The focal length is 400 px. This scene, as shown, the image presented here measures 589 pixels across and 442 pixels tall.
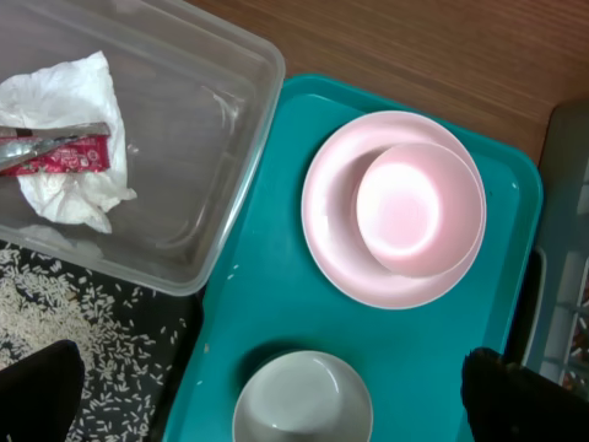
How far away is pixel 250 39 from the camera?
10.65 inches

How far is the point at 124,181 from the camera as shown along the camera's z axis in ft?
1.077

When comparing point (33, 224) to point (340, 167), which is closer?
point (33, 224)

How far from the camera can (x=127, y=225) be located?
349mm

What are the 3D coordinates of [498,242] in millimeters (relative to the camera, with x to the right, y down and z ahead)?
(213, 22, 426)

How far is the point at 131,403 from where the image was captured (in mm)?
347

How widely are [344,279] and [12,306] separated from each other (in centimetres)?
29.2

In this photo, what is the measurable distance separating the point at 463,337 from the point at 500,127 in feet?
0.736

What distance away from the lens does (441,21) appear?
1.382 ft

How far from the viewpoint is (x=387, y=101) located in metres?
0.389

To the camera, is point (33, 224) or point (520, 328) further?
point (520, 328)

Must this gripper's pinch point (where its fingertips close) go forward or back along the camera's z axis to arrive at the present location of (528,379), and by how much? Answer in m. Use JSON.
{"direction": "back", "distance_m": 0.018}

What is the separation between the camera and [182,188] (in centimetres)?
36.0

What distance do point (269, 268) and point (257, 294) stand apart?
27mm

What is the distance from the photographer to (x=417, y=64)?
1.360 ft

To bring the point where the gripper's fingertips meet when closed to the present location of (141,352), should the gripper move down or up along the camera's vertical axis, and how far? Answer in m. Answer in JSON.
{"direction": "down", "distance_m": 0.084}

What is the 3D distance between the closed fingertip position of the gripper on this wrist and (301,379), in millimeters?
304

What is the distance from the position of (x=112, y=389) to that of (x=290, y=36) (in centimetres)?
36.8

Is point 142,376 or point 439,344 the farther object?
point 439,344

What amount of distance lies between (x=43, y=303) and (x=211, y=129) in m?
0.213

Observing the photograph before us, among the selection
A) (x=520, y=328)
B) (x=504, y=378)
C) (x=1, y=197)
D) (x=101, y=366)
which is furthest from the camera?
(x=520, y=328)

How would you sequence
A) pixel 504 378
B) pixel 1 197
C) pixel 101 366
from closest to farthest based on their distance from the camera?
pixel 504 378 < pixel 1 197 < pixel 101 366

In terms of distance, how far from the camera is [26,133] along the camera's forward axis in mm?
261

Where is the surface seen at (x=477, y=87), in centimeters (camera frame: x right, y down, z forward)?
(19.3, -14.1, 42.8)

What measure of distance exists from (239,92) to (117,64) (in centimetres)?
11.2

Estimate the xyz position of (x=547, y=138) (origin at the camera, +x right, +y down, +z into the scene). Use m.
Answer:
(0.273, -0.090, 0.442)

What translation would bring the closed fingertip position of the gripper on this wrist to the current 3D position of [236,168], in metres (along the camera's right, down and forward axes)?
(-0.048, -0.082, 0.268)
